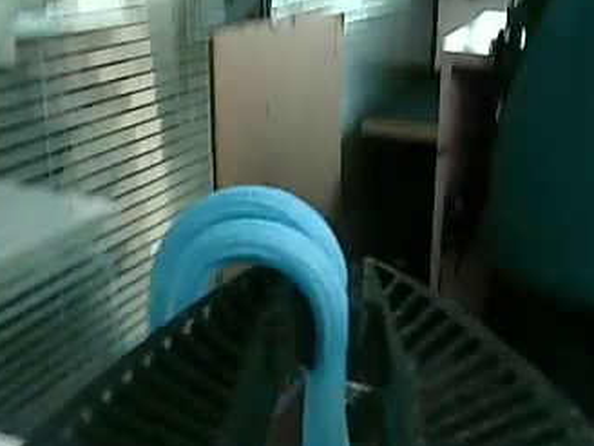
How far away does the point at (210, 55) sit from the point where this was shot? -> Approx. 47.9 in
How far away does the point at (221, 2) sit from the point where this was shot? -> Approx. 48.1 in
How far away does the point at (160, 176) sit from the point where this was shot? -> Approx. 46.7 in
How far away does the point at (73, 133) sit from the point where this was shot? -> Approx. 40.6 in
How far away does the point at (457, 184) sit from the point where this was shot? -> Approx. 49.1 in
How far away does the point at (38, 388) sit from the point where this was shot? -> Approx. 42.6 in
